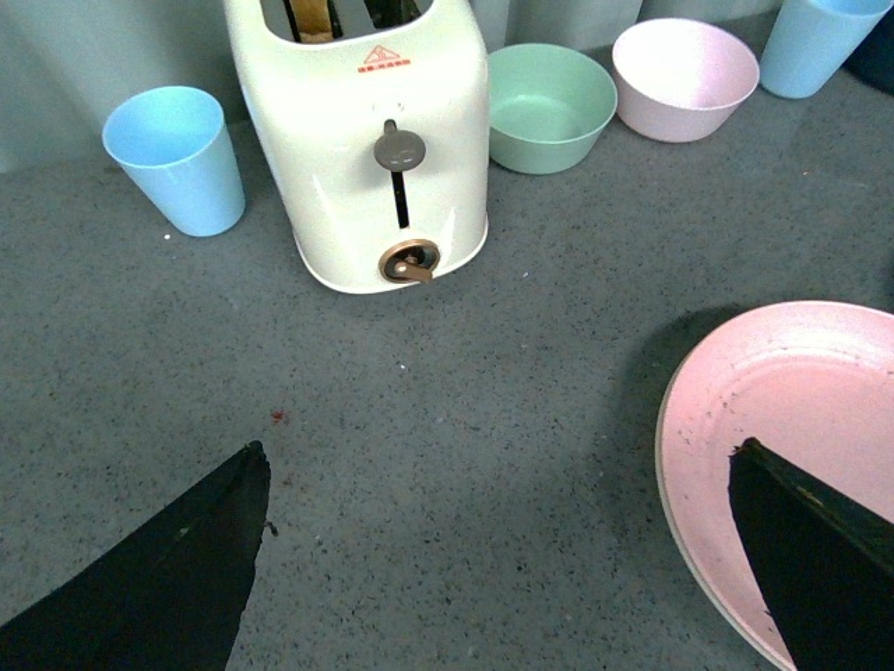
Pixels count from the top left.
Operator: up or down in the cam view to aim at the toaster at pixel x=368, y=101
Robot: In the picture, up.
Operator: Looking down from my wrist, is the toaster at pixel x=368, y=101 off to my left? Return a boolean.
Robot: True
Operator: distance left right from fingers to the pink speckled plate at pixel x=796, y=376?
Robot: Close to 216 millimeters to the right.
